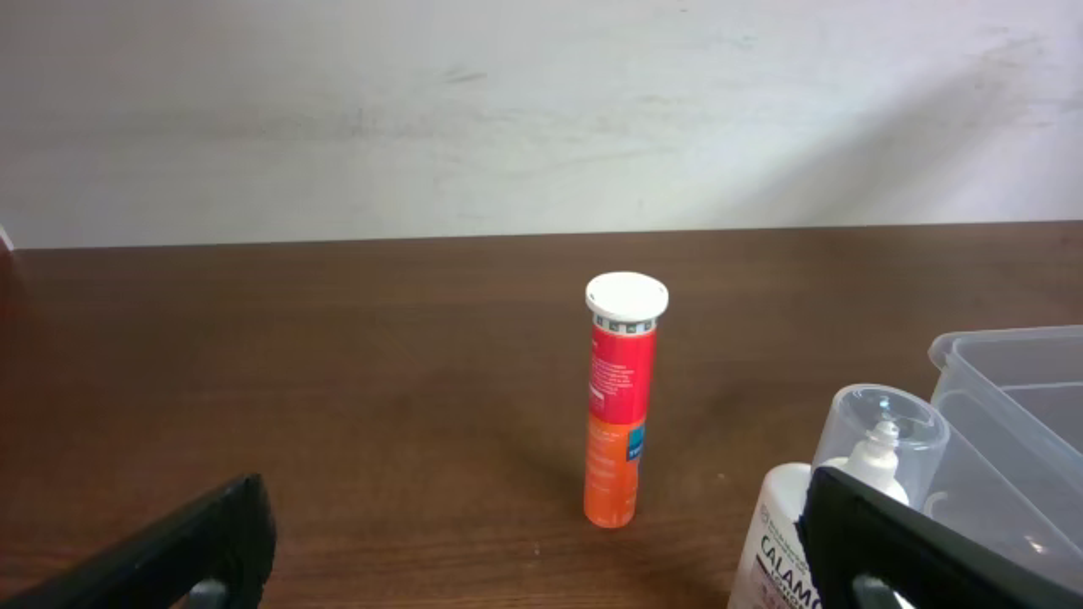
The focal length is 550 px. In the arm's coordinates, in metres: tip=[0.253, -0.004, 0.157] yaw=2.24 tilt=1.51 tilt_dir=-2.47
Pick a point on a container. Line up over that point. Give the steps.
Container: at (1006, 489)
Where the gripper would land: below the image
Offset right in the image: about 0.203 m
Offset up in the image: about 0.102 m
Image right, in the arm's axes = (cos(yaw), sin(yaw)) = (cos(2.24), sin(2.24)) = (-0.620, 0.784)
Image up, in the arm's axes = (-sin(yaw), cos(yaw)) = (-0.784, -0.620)
Move = offset right * image right + offset up * image up = 0.203 * (-0.620, 0.784) + 0.102 * (-0.784, -0.620) = (-0.206, 0.096) m
Target = tip + move = (0.253, -0.004) + (-0.206, 0.096) = (0.047, 0.092) m
Distance to move = sqrt((-0.206)^2 + 0.096^2) = 0.227 m
Already lined up (within 0.02 m)? 0.227 >= 0.02, so no
